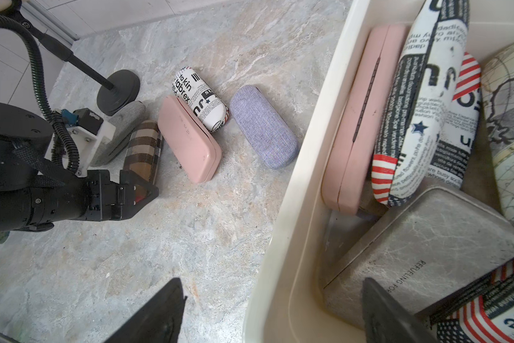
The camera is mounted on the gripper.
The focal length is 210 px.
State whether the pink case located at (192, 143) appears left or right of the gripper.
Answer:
Left.
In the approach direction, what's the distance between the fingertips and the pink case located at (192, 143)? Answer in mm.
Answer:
Around 262 mm.
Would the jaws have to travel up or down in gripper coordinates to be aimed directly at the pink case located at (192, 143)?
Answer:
Down.
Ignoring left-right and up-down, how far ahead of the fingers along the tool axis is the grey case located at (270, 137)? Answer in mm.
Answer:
Around 244 mm.
